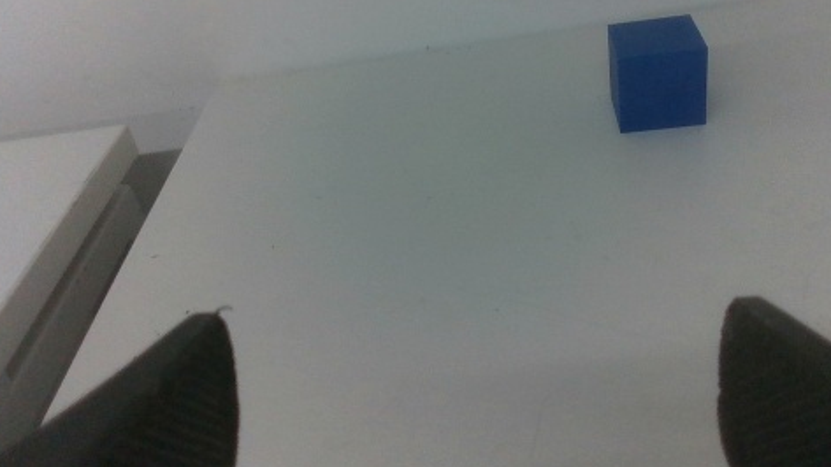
What gripper opening do I need for the blue cube seen at (659, 72) (meters)?
0.052 meters
Say the depth of the blue cube seen at (659, 72). Use meters.
0.446 meters
